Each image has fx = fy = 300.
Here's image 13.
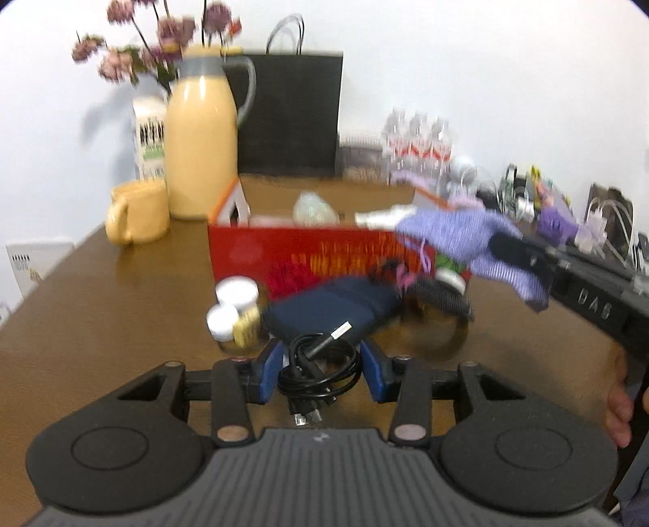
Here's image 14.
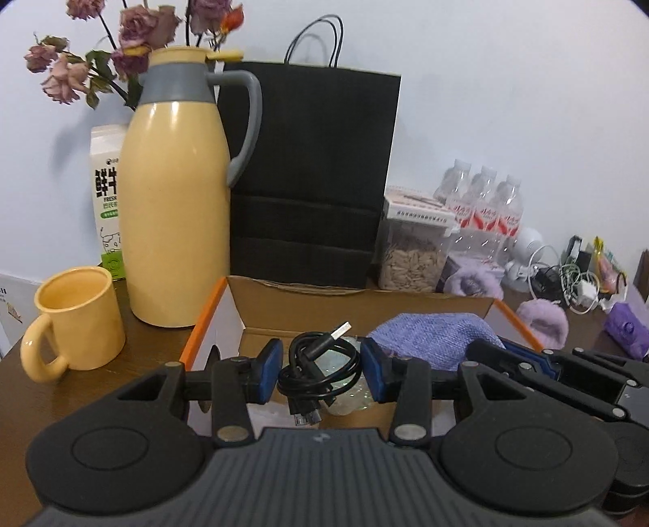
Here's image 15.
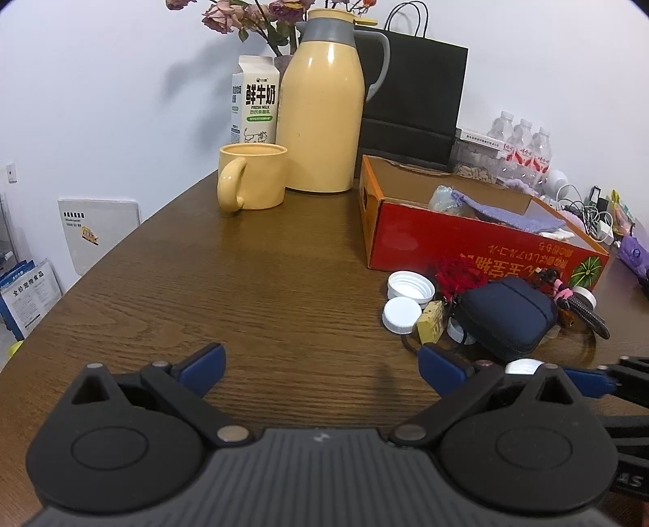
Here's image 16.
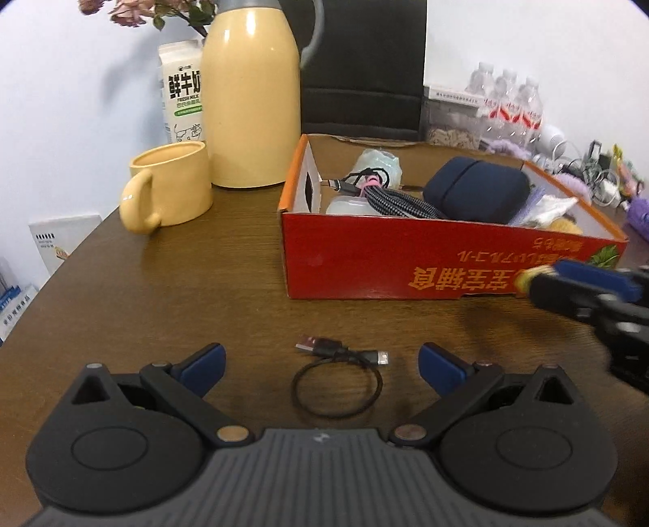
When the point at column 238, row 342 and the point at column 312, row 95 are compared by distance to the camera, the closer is the point at column 238, row 342.
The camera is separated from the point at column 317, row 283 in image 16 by 21.1 cm.
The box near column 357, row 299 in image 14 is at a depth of 32.7 cm.
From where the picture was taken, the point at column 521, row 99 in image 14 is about 44.7 cm away.
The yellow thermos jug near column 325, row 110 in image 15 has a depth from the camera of 41.0 cm.
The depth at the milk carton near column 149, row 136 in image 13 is 49.6 cm.
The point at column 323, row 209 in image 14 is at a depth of 43.0 cm.
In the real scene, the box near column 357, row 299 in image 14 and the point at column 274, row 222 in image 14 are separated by 18.6 cm, point to point.
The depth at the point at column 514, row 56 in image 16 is 44.1 cm.
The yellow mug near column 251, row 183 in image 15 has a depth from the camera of 37.2 cm.
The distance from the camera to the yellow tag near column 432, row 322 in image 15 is 20.8 cm.
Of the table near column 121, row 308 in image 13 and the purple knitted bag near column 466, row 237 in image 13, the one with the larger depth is the table.
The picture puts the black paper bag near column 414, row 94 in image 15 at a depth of 50.9 cm.
